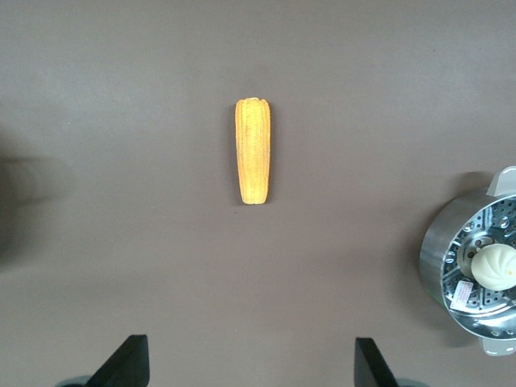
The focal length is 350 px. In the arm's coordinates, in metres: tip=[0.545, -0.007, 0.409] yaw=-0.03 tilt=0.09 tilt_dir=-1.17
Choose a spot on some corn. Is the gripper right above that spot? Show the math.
Corn: pixel (252, 111)
Spot straight below the gripper: (259, 205)
Offset right in the image ≈ -0.006 m
Offset up in the image ≈ 0.142 m
Image right, in the arm's axes = (cos(yaw), sin(yaw)) = (cos(-0.03), sin(-0.03)) = (1.000, -0.030)
Image up, in the arm's axes = (-sin(yaw), cos(yaw)) = (0.030, 1.000)
Move = offset right × image right + offset up × image up = -0.006 × (1.000, -0.030) + 0.142 × (0.030, 1.000) = (-0.002, 0.142) m
New position = tip + move = (0.545, -0.007) + (-0.002, 0.142) = (0.543, 0.135) m
Distance to move = √((-0.002)² + 0.142²) = 0.142 m
Lined up (within 0.02 m)? 0.142 ≥ 0.02, so no
